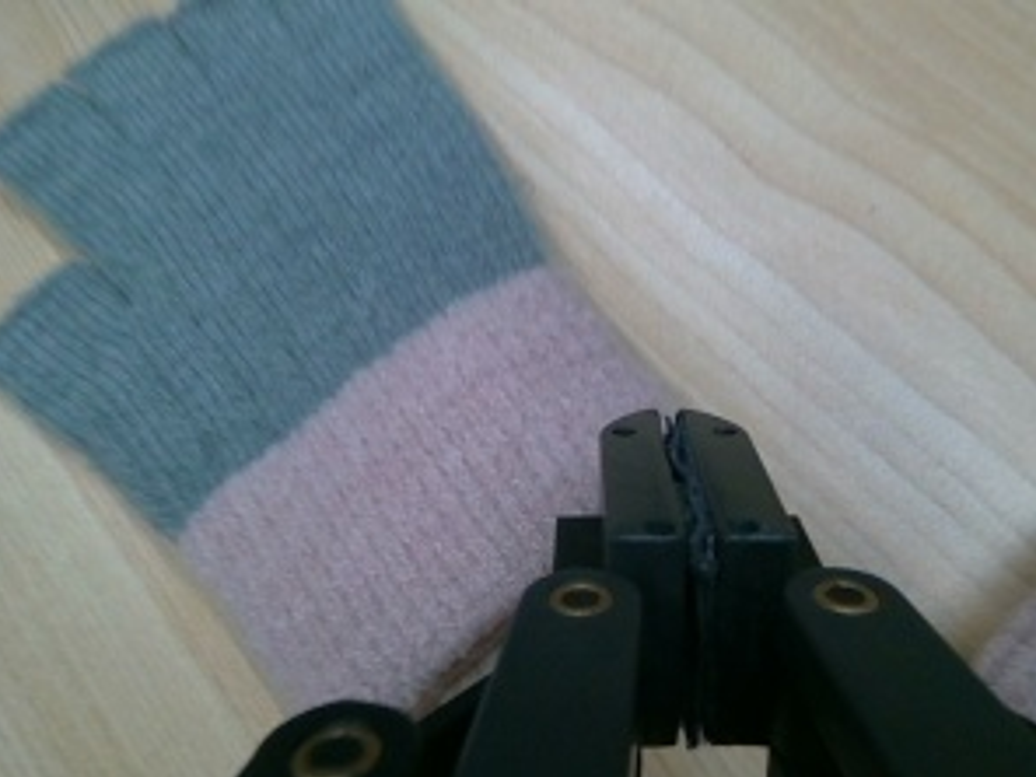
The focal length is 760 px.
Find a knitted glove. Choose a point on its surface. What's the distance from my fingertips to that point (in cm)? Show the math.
Where the fingertips would meet: at (663, 478), depth ≈ 11.2 cm
Knitted glove: at (309, 351), depth ≈ 14.0 cm
Forward = object depth - fingertip depth = 14.0 - 11.2 = 2.8 cm
Right of the fingertips ≈ -6.3 cm
Down from the fingertips ≈ -2.1 cm
Straight-line distance = √(forward² + right² + down²) = √(2.8² + (-6.3)² + (-2.1)²) = 7.2 cm
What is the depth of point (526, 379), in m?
0.132
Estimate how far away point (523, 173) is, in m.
0.161
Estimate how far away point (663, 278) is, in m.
0.154
